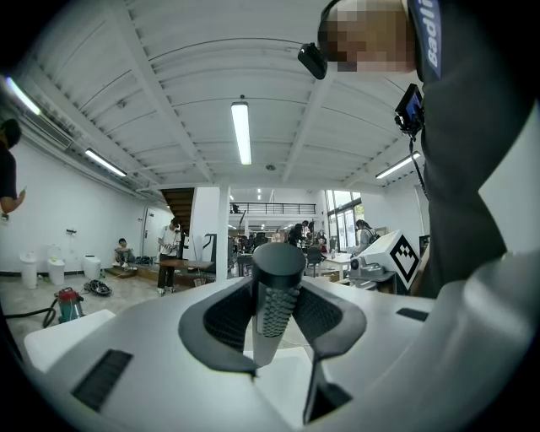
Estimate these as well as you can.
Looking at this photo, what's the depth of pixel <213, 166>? 286 centimetres
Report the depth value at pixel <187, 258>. 355 centimetres
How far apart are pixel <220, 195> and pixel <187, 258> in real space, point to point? 238 centimetres
